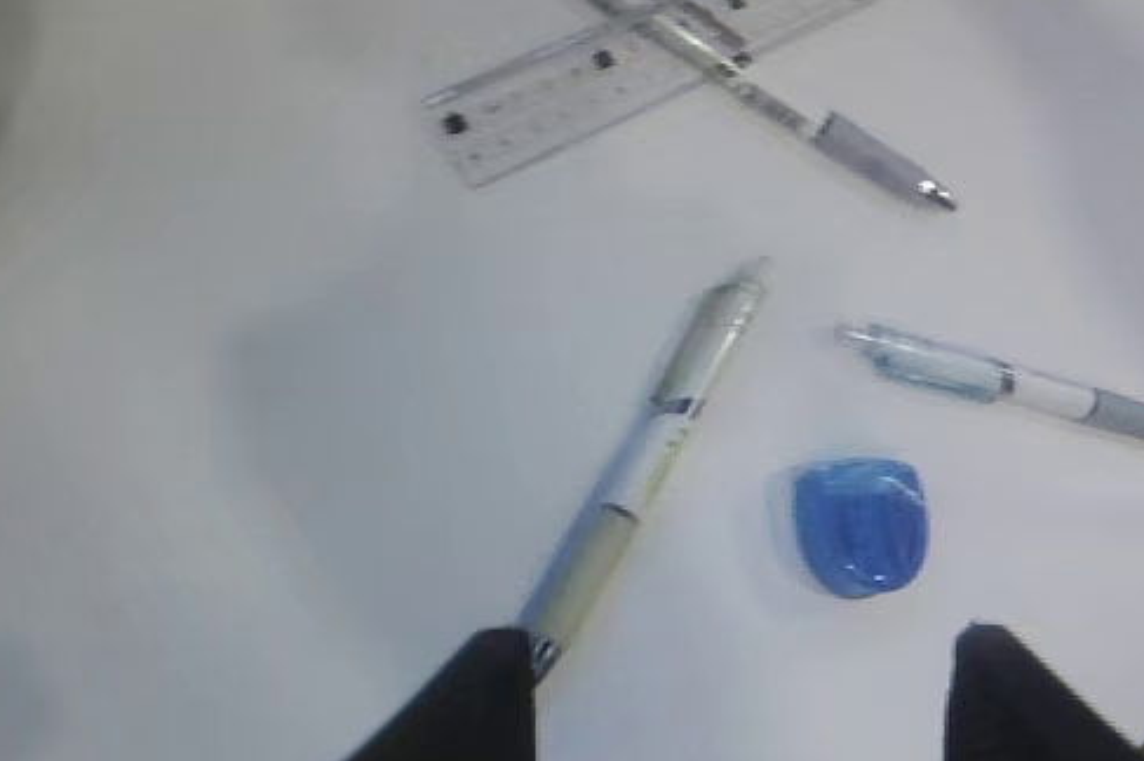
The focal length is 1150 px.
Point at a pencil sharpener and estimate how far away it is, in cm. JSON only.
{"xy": [858, 508], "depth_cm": 33.3}
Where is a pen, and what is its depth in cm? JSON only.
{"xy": [912, 360], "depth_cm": 36.5}
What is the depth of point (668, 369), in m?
0.34
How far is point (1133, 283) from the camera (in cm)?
42.2
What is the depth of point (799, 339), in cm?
35.9
